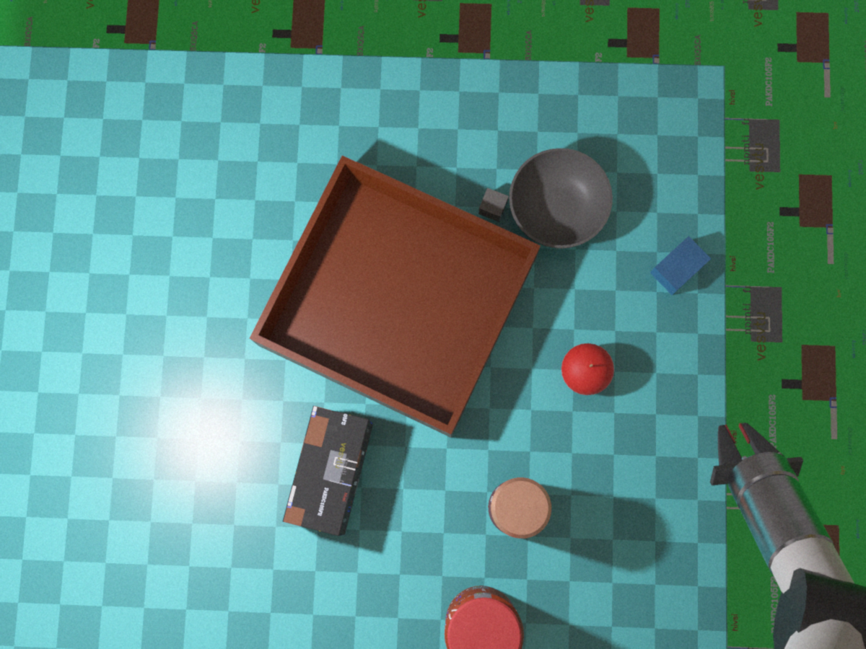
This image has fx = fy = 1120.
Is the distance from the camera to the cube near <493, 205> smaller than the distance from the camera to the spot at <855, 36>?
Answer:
Yes
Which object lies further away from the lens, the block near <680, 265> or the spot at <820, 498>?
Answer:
The spot at <820, 498>
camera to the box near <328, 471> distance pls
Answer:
1.28 m
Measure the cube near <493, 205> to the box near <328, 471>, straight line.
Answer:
0.38 m
